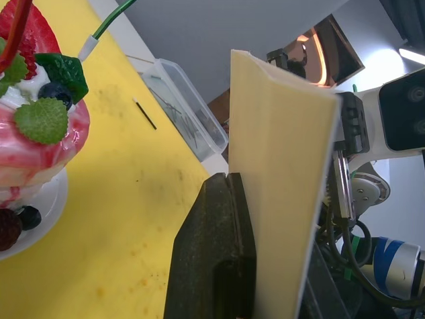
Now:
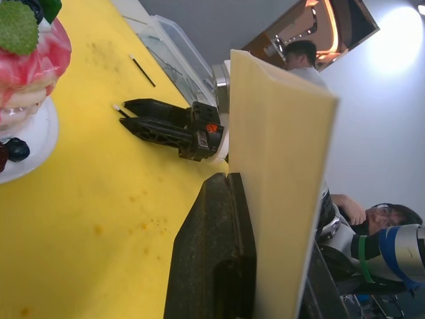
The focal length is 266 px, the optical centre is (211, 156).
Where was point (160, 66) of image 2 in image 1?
[160, 106]
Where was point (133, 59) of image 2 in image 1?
[137, 102]
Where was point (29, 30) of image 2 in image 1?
[60, 122]
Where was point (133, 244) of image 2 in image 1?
[134, 304]
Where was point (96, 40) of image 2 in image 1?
[102, 86]
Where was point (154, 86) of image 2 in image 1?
[155, 129]
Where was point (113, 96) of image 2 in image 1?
[117, 143]
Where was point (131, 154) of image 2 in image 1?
[133, 204]
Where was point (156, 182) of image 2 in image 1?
[155, 232]
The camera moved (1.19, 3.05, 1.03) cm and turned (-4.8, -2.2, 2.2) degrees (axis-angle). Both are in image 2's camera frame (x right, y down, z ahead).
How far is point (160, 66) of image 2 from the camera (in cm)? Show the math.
Same point in image 1: (160, 106)
Lens distortion: small
Corrected for the turn = (160, 106) rotated by (4.8, 2.2, -2.2) degrees = (167, 85)
Parallax in y = 85 − 66 = 19 px
Pixels from centre = 85 − 156 = -71 px
Depth = (focal length × move down − pixels from centre × move ahead) ÷ parallax = (266 × 3.05 − (-71) × 1.03) ÷ 19 = (811.3 − (-73.13)) ÷ 19 = 884.43 ÷ 19 = 46.5 cm
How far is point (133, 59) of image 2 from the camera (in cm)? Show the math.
Same point in image 1: (137, 102)
Lens distortion: small
Corrected for the turn = (137, 102) rotated by (4.8, 2.2, -2.2) degrees = (144, 82)
Parallax in y = 82 − 59 = 23 px
Pixels from centre = 82 − 156 = -74 px
Depth = (focal length × move down − pixels from centre × move ahead) ÷ parallax = (266 × 3.05 − (-74) × 1.03) ÷ 23 = (811.3 − (-76.22)) ÷ 23 = 887.52 ÷ 23 = 38.6 cm
